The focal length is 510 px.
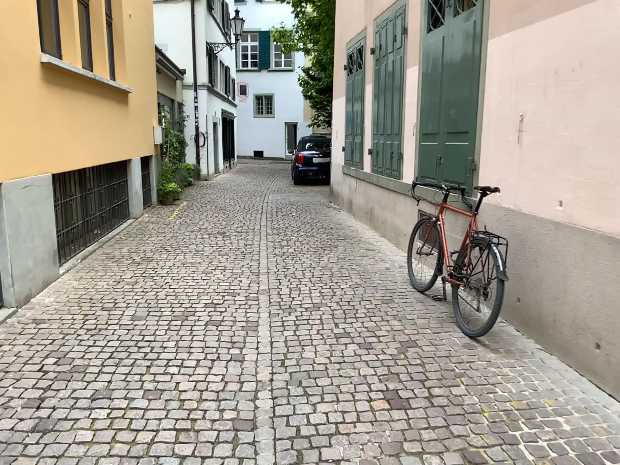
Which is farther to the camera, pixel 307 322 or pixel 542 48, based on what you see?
pixel 307 322

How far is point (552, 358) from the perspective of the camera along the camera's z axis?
334 centimetres

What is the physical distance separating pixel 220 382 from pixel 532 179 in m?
2.49

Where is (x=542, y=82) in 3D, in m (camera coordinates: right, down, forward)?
(1.59, -1.00, 3.44)

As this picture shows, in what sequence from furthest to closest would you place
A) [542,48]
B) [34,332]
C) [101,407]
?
[34,332], [542,48], [101,407]

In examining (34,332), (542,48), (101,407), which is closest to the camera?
(101,407)

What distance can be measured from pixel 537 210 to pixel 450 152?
5.01ft

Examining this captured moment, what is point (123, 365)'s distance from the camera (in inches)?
128

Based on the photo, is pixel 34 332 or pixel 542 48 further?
pixel 34 332

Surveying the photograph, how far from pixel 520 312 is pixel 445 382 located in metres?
1.07

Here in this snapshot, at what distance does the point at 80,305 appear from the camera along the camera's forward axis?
14.2 ft

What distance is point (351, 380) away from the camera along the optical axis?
3.12 meters

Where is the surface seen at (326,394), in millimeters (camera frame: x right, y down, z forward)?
(127, 928, 2949)

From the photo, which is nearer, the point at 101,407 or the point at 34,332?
the point at 101,407

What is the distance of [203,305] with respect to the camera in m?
4.42

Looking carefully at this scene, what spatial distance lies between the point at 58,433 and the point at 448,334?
261cm

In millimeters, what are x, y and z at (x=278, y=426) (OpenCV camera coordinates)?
(-135, 992, 2639)

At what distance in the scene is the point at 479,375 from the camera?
3.13 metres

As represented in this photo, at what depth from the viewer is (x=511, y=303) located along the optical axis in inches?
152

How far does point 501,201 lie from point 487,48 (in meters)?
1.26

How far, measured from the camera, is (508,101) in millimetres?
3875

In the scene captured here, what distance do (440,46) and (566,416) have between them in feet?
11.8

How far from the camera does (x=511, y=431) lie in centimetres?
255
